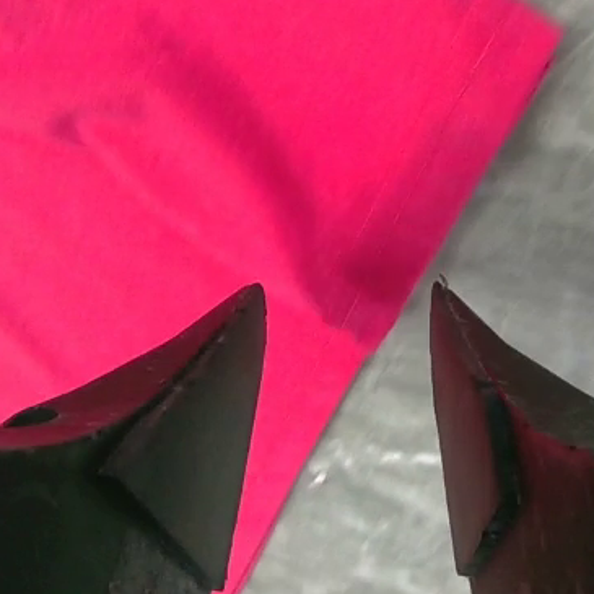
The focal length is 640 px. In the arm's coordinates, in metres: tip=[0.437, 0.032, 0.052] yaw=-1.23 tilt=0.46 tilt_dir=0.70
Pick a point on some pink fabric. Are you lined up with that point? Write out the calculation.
Pink fabric: at (147, 82)
Going straight down, the gripper lands at: (371, 233)
Error right in the image ≈ -0.061 m
Error up in the image ≈ 0.040 m
Image right, in the arm's axes = (cos(yaw), sin(yaw)) = (cos(-1.23), sin(-1.23)) = (0.334, -0.942)
Image up, in the arm's axes = (-sin(yaw), cos(yaw)) = (0.942, 0.334)
Move = error right × image right + error up × image up = -0.061 × (0.334, -0.942) + 0.040 × (0.942, 0.334) = (0.017, 0.071) m
Target = tip + move = (0.437, 0.032) + (0.017, 0.071) = (0.454, 0.103) m
Distance to move = √(0.017² + 0.071²) = 0.073 m
Lined up (within 0.02 m)? 0.073 ≥ 0.02, so no
